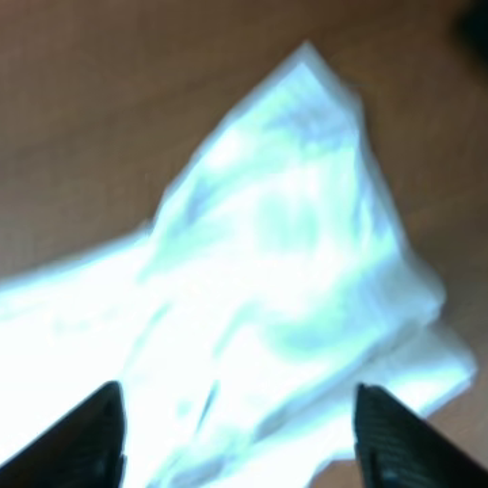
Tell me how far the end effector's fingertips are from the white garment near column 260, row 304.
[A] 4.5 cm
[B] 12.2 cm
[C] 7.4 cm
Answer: B
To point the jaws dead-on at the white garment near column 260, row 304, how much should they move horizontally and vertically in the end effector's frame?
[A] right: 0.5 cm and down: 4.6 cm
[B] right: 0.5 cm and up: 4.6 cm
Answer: A
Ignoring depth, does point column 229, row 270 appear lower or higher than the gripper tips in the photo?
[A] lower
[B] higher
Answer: B
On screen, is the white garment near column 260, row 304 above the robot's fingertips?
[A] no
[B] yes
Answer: B
